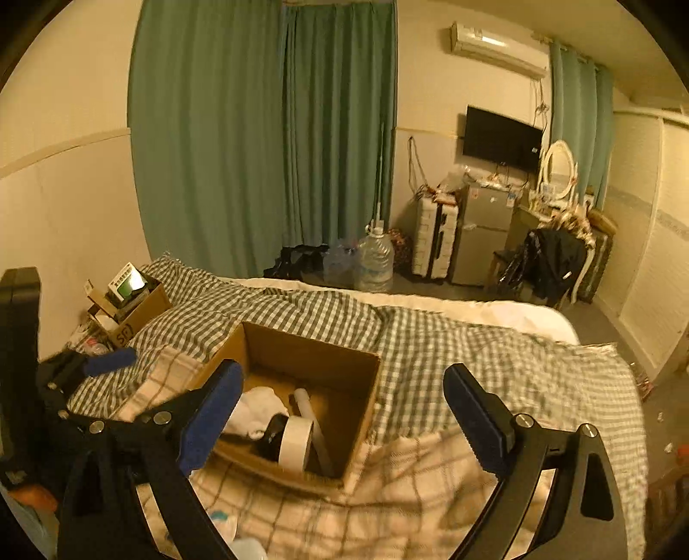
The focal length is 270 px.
Measured from the camera, point column 437, row 361 sits behind the white sock @ column 256, row 409 by 9 cm.
Measured point to point, the black roll @ column 272, row 435 and point column 437, row 361 are 28 cm apart.
The direct distance between the white tape roll @ column 295, row 444 and the white sock @ column 256, row 409 works out to 9 cm.
When point column 206, row 93 and the black roll @ column 272, row 435 are compared by camera distance, the farther is point column 206, row 93.
The depth of the white tape roll @ column 295, row 444 is 27 cm.
The range from the camera to point column 376, row 126 is 189 cm.
